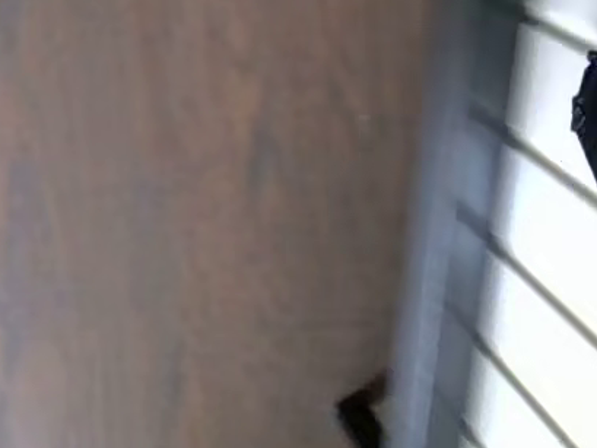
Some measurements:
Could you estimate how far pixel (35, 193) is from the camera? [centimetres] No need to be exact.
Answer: 44
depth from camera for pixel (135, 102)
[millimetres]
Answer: 433
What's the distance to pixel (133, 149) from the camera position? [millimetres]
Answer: 445
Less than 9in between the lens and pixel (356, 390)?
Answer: No
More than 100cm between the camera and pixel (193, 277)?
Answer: No
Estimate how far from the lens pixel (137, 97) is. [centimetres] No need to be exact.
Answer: 43
